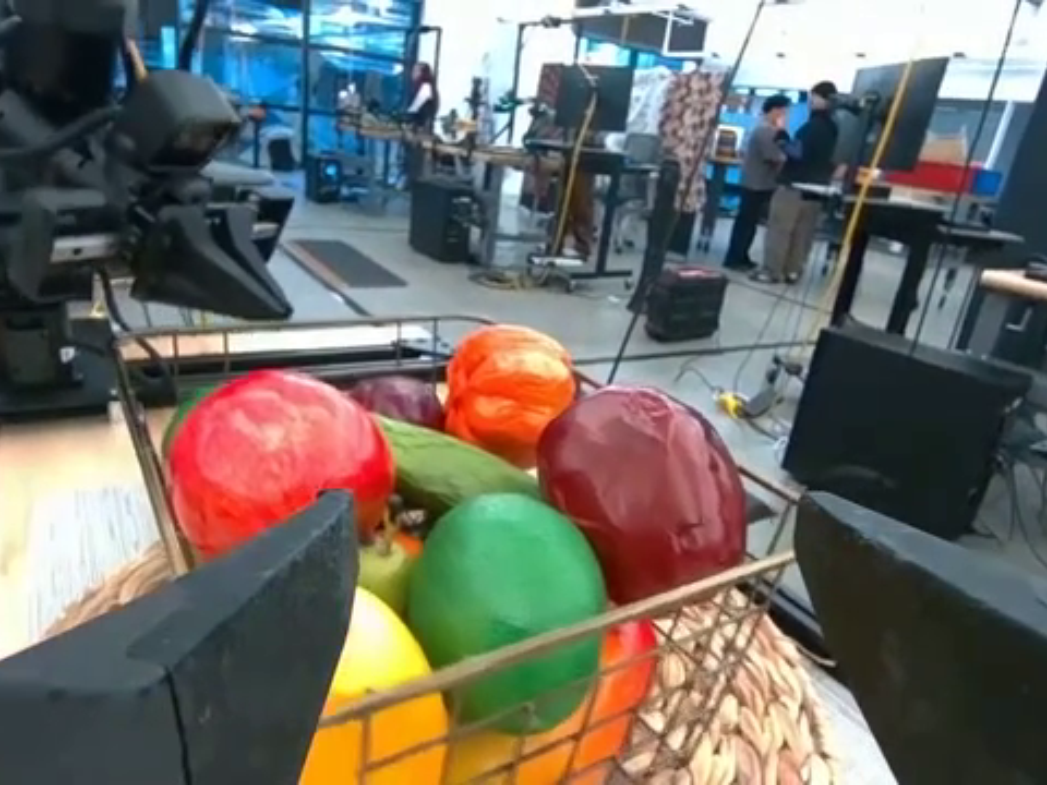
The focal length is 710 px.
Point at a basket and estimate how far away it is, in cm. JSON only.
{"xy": [725, 727], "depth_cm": 32.8}
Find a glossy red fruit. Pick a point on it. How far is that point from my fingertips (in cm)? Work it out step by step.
Where the fingertips would meet: at (591, 517), depth ≈ 10.9 cm
Glossy red fruit: at (278, 443), depth ≈ 24.5 cm
Ahead = object depth - fingertip depth = 24.5 - 10.9 = 13.6 cm
Right of the fingertips ≈ -9.6 cm
Down from the fingertips ≈ -0.2 cm
Distance = √(ahead² + right² + down²) = √(13.6² + (-9.6)² + (-0.2)²) = 16.6 cm
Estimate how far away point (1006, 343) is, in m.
2.307
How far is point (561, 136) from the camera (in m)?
4.400
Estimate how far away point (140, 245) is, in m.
0.372
